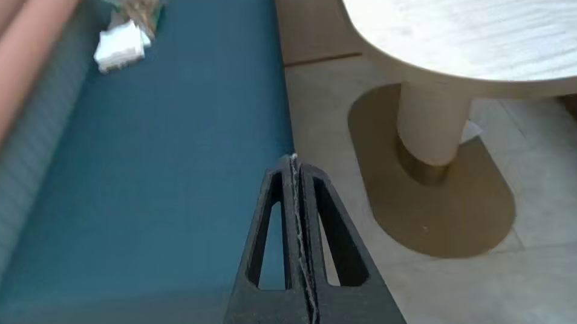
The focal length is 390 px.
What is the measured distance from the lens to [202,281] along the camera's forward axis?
0.573 meters

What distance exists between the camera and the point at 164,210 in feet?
2.203

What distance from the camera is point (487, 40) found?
40.4 centimetres

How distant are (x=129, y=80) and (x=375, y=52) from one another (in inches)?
29.45

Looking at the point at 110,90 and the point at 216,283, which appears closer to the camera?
the point at 216,283

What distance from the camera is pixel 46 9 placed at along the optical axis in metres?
0.847

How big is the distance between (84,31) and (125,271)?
76.0cm

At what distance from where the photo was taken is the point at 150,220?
658 millimetres

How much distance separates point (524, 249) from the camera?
1.052 metres

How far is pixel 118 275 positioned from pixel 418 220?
2.753 ft

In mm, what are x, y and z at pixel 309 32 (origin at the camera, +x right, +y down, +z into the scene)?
(78, -518, 1616)

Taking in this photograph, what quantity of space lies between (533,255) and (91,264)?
1047mm

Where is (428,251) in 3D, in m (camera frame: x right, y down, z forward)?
(0.374, 0.243, 1.071)

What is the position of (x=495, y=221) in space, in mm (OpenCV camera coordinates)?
(568, 166, 1113)

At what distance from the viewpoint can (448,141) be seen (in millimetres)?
1106

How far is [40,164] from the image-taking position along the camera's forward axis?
77.5 centimetres

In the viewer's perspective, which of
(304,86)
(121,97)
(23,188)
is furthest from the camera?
(304,86)

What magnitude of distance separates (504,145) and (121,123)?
1143mm

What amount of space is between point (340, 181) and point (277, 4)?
737 millimetres

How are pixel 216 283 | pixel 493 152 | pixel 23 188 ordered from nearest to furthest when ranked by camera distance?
pixel 216 283 < pixel 23 188 < pixel 493 152

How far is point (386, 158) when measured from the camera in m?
1.309

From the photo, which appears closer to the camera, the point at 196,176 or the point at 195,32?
the point at 196,176

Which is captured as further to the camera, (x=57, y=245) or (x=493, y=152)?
(x=493, y=152)
